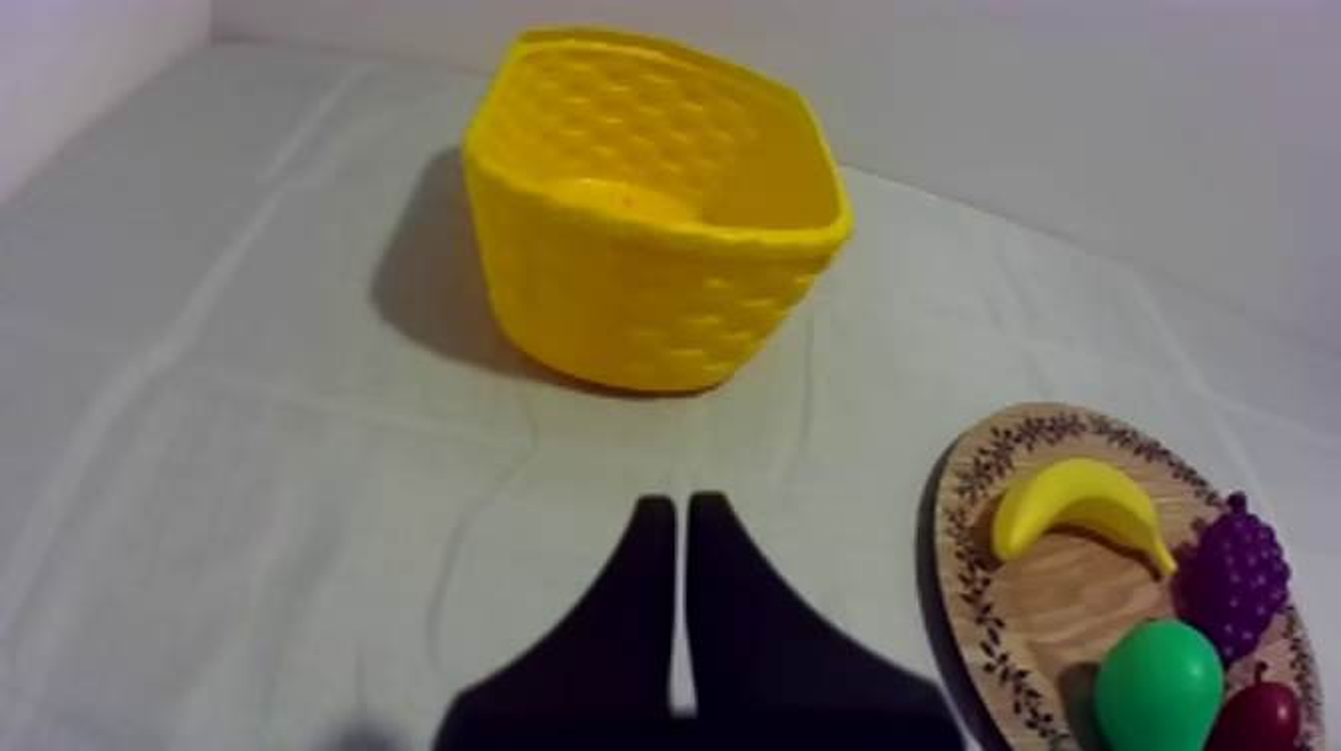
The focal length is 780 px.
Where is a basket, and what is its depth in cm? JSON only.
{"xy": [611, 164], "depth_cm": 52.6}
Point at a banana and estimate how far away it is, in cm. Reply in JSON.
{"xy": [1082, 494], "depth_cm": 39.0}
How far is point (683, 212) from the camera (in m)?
0.536
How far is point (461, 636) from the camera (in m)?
0.283
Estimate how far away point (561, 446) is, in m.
0.374
